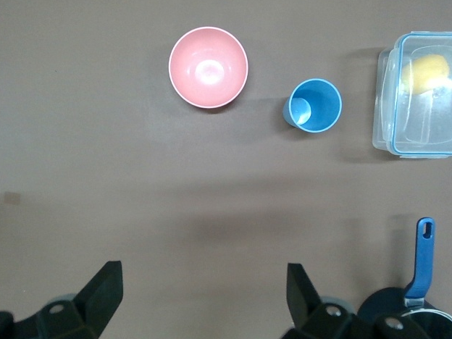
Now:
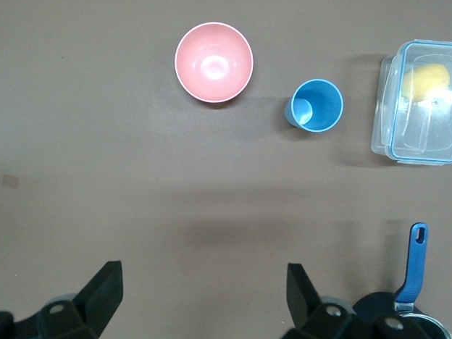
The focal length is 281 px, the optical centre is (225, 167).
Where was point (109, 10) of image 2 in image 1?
[99, 20]
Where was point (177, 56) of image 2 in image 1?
[170, 63]
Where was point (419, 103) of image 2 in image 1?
[419, 96]
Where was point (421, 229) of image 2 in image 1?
[427, 224]
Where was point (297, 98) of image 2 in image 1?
[295, 98]
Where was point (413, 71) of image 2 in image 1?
[411, 64]
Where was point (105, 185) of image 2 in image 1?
[107, 197]
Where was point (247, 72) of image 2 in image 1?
[242, 75]
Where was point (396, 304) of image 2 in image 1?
[406, 300]
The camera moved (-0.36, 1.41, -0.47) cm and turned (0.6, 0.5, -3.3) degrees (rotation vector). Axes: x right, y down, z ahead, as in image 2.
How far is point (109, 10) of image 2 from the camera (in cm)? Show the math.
Match in image 1: (99, 20)
Lens distortion: small
Without the rotation = (99, 20) rotated by (-0.6, -0.5, 3.3) degrees = (105, 16)
Parallax in y = 16 - 10 = 6 px, too small to triangulate
Depth ≈ 52.1 cm
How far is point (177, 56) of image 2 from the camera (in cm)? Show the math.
Match in image 1: (170, 63)
Lens distortion: small
Without the rotation = (170, 63) rotated by (-0.6, -0.5, 3.3) degrees = (174, 63)
Parallax in y = 63 - 56 = 7 px, too small to triangulate
Depth ≈ 48.7 cm
